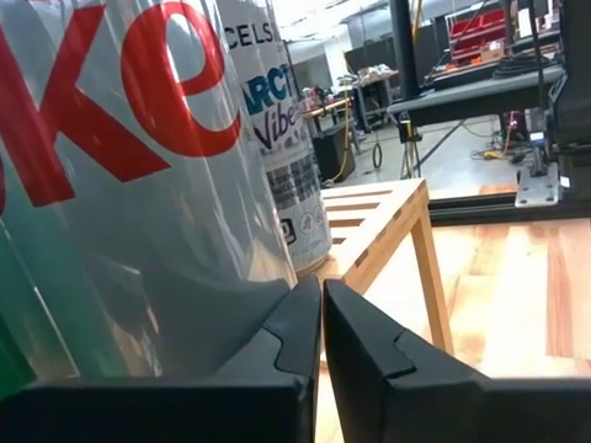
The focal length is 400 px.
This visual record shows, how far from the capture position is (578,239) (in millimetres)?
468

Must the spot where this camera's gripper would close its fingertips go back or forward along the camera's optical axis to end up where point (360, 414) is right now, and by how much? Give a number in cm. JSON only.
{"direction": "back", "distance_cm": 3.9}

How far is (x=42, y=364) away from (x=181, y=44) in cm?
7.7

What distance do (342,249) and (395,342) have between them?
0.418 feet

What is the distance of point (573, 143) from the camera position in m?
0.49

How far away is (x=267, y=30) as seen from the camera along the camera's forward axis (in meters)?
0.15

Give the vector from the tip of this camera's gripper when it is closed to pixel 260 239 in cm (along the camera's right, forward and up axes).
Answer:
(-1.6, -1.2, 1.6)

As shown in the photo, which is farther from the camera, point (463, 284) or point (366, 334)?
point (463, 284)

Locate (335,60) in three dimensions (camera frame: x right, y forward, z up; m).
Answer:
(0.446, 4.505, 1.808)

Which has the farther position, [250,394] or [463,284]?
[463,284]

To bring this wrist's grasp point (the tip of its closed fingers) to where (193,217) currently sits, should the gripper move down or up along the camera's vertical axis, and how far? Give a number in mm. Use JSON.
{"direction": "up", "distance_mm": 21}

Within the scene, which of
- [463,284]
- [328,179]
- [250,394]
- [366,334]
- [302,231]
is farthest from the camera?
[328,179]

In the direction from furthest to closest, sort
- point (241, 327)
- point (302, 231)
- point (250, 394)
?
point (302, 231) → point (241, 327) → point (250, 394)

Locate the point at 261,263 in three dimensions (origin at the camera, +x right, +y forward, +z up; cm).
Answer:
(-0.8, 9.8, -1.0)

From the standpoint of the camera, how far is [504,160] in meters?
3.23

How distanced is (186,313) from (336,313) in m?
0.03

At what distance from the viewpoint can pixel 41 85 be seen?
0.07 m

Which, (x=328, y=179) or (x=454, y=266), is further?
(x=328, y=179)

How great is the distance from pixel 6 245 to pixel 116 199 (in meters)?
0.03

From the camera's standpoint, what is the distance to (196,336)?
89mm

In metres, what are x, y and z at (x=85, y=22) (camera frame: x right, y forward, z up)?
(-0.039, 0.073, 0.037)

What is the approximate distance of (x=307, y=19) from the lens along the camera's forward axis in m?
4.19

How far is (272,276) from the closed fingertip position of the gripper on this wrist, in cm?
1.7

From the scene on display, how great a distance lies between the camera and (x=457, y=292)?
43.4 centimetres

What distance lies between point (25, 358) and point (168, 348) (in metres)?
0.03

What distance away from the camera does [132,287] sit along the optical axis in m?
0.08

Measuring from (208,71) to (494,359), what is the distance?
334 mm
